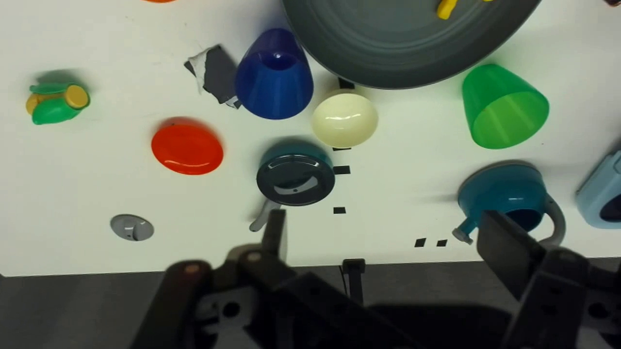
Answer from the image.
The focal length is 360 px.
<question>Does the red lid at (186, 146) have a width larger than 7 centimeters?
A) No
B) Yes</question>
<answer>B)</answer>
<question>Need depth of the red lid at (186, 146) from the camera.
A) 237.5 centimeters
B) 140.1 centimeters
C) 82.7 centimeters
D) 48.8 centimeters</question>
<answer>D)</answer>
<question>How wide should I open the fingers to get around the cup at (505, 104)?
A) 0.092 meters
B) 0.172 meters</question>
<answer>A)</answer>
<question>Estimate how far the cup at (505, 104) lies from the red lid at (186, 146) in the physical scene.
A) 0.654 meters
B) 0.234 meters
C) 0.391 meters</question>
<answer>C)</answer>
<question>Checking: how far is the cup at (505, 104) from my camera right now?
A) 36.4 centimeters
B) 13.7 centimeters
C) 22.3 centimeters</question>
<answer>A)</answer>
